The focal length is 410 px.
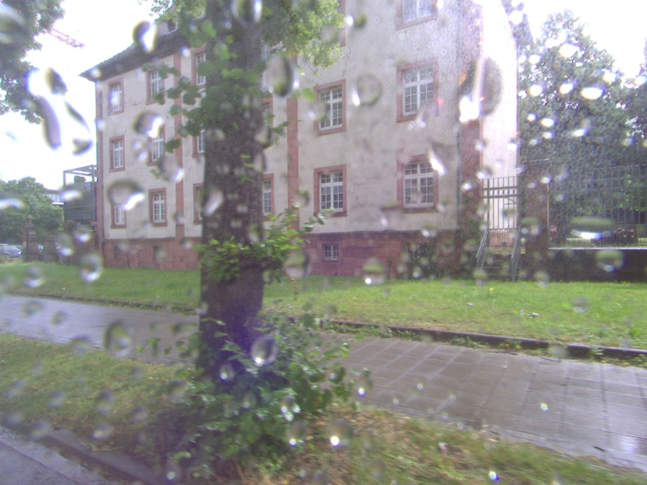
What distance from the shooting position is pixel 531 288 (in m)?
10.3

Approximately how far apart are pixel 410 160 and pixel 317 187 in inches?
165

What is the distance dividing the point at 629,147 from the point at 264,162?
30533 millimetres

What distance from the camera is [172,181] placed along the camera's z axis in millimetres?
22557

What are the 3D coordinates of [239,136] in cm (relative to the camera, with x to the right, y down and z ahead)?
(-61, -75, 305)

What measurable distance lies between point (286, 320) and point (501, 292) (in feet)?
16.8

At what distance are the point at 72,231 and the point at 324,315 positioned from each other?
1047 inches

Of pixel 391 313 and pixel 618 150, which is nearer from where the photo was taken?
pixel 391 313

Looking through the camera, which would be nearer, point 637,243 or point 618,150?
point 637,243

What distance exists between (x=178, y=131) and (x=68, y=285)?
1247cm

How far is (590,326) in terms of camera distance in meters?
5.69

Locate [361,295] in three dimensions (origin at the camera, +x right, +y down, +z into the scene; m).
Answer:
(0.89, 1.17, 9.49)

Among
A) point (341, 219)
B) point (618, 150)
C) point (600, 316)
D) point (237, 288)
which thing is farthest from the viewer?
point (618, 150)

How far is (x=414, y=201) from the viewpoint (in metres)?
16.0

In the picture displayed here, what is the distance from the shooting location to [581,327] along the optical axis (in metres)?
5.41

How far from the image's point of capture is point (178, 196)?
73.1 feet

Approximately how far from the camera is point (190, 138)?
3.14 meters

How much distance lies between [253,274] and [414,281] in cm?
1028

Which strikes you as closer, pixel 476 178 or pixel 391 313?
pixel 391 313

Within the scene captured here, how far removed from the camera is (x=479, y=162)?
45.8 feet

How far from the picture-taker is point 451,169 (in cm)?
1447

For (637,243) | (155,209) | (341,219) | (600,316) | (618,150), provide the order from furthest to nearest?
(618,150) → (155,209) → (341,219) → (637,243) → (600,316)

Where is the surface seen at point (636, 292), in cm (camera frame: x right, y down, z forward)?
(656, 100, 853)
